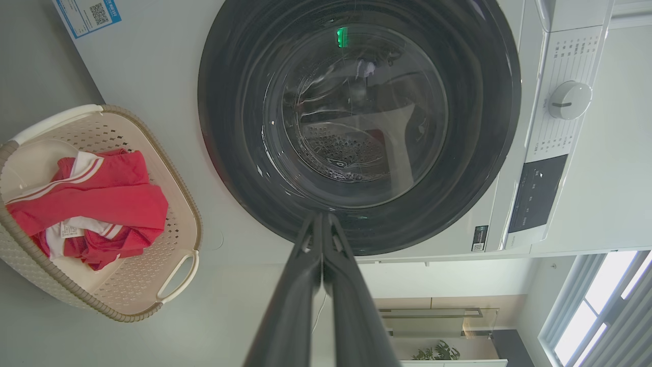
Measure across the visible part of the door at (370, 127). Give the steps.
Actual size ≈ 44.1 cm
Opposite edges: (201, 127), (515, 127)
Size in the image = 515 - 201 = 314 px
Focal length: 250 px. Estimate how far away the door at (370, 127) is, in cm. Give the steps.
Depth = focal length · actual size / size in the image = 250 · 44.1 / 314 = 35.1 cm
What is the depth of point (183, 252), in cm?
42.2
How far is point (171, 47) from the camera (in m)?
0.356
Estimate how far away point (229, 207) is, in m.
0.501
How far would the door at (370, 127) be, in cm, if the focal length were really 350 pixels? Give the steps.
Depth = focal length · actual size / size in the image = 350 · 44.1 / 314 = 49.2 cm
